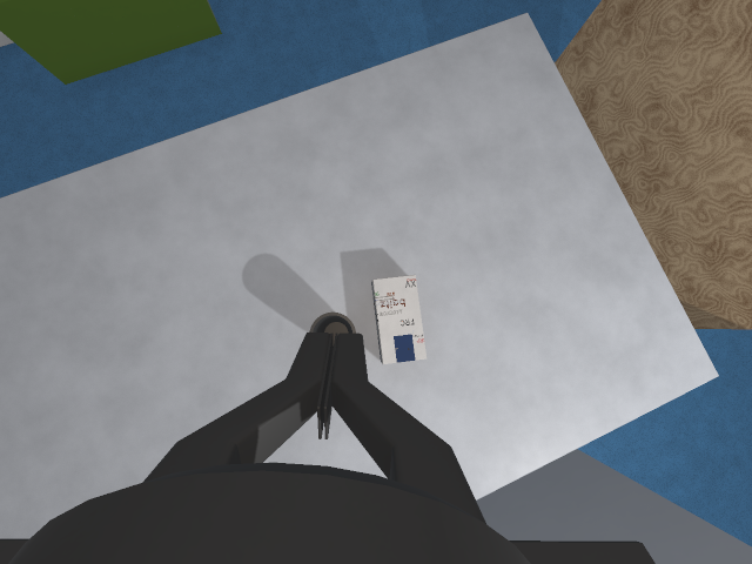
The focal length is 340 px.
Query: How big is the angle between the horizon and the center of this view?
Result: about 82 degrees
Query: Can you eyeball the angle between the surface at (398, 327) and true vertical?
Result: about 90 degrees
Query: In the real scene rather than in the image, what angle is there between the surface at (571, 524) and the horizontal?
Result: about 90 degrees
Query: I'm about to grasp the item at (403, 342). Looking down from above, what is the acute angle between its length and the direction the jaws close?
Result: about 82 degrees
